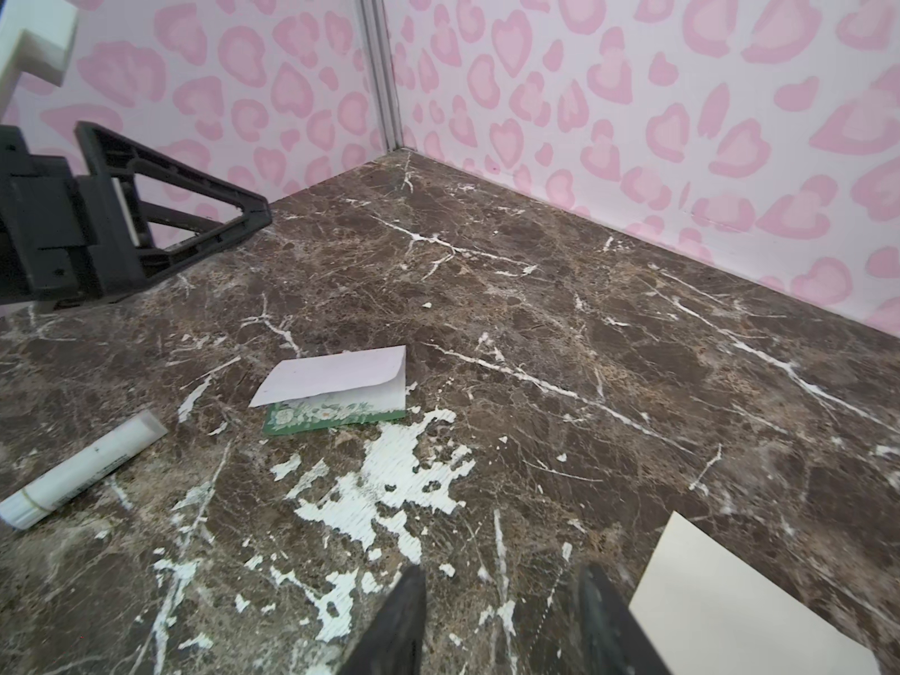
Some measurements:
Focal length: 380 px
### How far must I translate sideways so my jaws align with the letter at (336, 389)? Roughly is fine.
left: 14 cm

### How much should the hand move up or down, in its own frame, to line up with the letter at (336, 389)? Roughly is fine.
down: 10 cm

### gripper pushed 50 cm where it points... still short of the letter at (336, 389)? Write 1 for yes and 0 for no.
0

